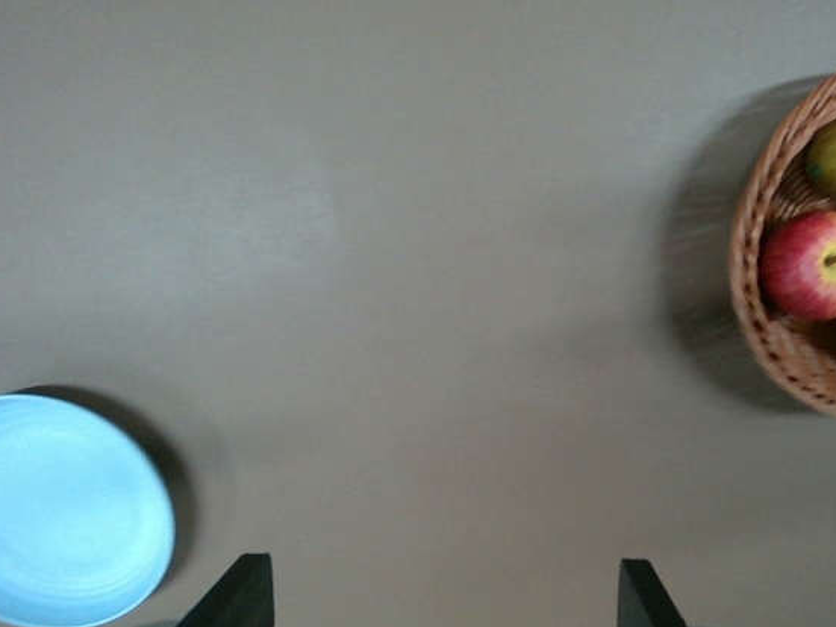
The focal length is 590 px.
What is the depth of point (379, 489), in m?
0.475
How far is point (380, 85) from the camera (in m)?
0.402
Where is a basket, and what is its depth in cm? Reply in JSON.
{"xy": [806, 356], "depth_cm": 42.0}
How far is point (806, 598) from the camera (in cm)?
51.0
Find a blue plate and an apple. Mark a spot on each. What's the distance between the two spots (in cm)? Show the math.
Blue plate: at (82, 508), depth: about 46.7 cm
Apple: at (823, 261), depth: about 36.5 cm
Difference in the image plane: about 56.3 cm
Depth difference = 46.7 - 36.5 = 10.2 cm
Distance = sqrt(difference in the image plane^2 + depth difference^2) = sqrt(56.3^2 + 10.2^2) = 57.2 cm
